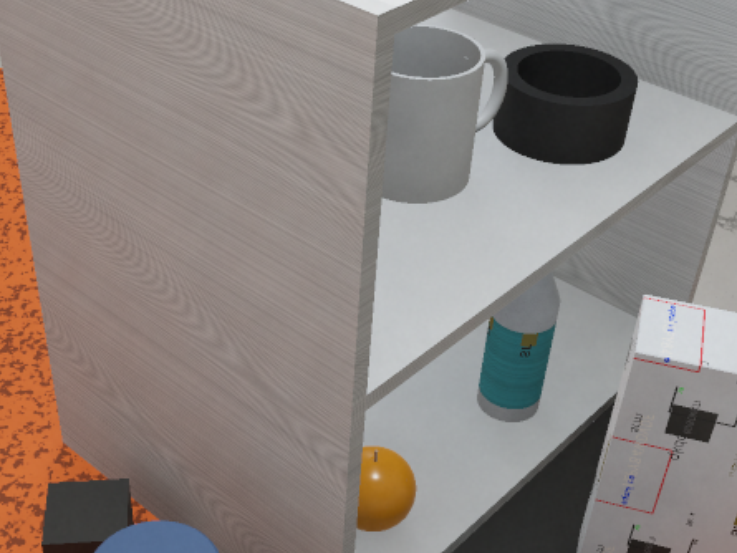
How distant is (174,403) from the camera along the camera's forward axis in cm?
74.4

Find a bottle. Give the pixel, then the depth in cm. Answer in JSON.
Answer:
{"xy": [519, 353], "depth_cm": 88.9}

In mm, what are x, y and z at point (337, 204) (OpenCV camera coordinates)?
(-15, -35, 547)

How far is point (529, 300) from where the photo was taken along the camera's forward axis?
2.835 ft

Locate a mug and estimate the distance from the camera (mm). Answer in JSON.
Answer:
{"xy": [436, 111], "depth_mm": 738}

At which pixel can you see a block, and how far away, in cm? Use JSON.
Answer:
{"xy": [80, 527], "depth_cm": 75.8}

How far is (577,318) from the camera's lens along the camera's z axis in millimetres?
1051

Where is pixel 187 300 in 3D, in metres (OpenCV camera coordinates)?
(-0.109, 0.015, 0.676)

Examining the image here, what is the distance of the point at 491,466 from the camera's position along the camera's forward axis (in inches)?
35.09

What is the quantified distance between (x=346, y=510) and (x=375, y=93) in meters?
0.274

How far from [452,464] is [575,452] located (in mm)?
109

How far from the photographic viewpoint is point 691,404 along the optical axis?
0.686 m

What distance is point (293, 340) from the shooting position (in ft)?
2.034

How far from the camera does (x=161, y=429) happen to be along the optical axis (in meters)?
0.773

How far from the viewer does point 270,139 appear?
55.9 centimetres
